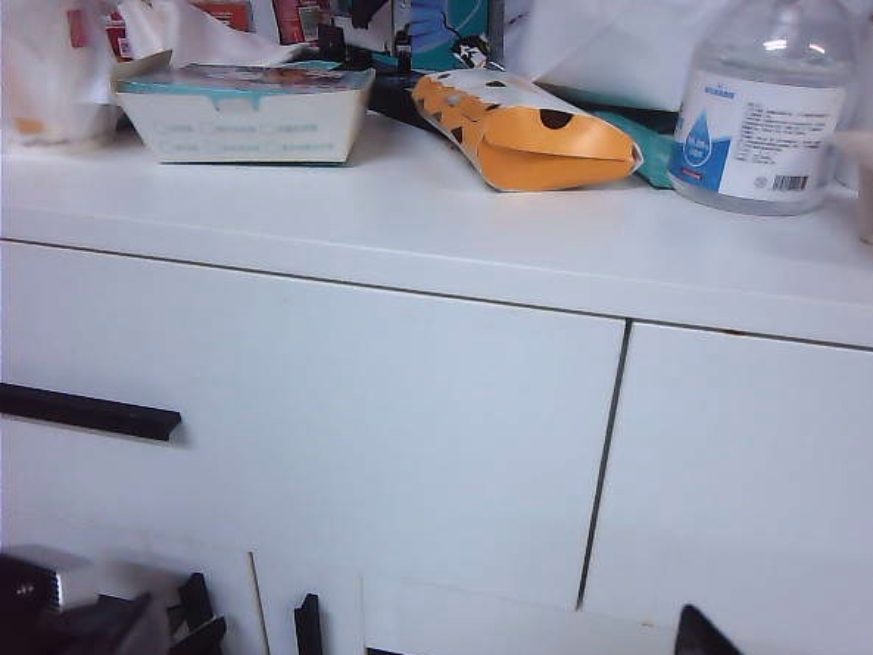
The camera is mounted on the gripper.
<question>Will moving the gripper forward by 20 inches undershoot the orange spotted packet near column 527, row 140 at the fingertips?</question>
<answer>no</answer>
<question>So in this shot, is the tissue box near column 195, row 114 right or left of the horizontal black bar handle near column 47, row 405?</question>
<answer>right</answer>
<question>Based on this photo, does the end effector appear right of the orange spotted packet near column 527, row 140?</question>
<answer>no</answer>
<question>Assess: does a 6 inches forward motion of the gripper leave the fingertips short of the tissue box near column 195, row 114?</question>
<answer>yes</answer>
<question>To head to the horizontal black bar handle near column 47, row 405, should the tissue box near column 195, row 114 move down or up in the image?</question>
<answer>down</answer>
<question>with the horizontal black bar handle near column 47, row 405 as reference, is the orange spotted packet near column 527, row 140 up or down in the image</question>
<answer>up</answer>
